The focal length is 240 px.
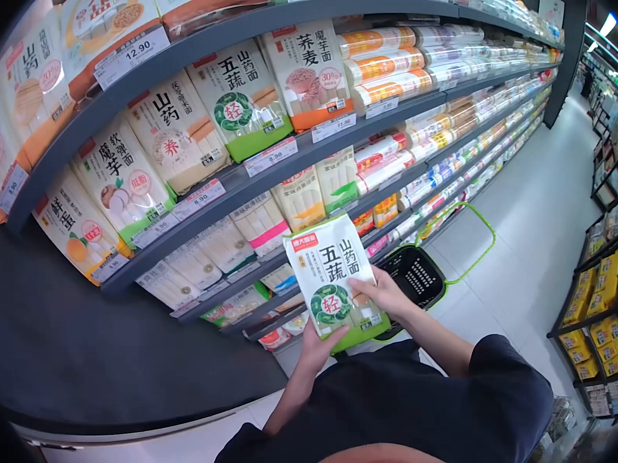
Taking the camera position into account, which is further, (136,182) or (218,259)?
(218,259)

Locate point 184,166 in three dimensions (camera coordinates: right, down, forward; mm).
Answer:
(-243, -125, 404)

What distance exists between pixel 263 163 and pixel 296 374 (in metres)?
0.400

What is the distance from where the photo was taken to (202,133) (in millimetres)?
389

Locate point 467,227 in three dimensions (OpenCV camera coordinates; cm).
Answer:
(120.3, -2.6, 151.0)

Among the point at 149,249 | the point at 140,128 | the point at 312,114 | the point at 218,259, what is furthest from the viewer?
the point at 218,259

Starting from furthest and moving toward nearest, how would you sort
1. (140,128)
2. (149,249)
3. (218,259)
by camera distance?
(218,259) → (149,249) → (140,128)

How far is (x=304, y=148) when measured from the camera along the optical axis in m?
0.435

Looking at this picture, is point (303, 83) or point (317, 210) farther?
point (317, 210)

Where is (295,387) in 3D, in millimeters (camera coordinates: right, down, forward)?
(-30, 304, 387)

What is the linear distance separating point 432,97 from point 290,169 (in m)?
0.446

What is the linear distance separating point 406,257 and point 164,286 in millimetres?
1230

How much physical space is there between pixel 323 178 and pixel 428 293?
1158 millimetres

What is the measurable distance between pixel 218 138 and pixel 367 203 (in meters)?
0.488

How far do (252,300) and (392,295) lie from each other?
0.602m

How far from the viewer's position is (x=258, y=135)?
0.433 m

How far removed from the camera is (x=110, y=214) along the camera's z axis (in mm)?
333

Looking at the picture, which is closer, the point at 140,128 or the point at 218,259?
the point at 140,128

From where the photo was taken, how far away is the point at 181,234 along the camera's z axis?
412 mm

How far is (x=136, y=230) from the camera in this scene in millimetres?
358

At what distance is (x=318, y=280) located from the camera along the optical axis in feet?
1.381

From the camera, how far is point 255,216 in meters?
0.586

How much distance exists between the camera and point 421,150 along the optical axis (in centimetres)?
71.3
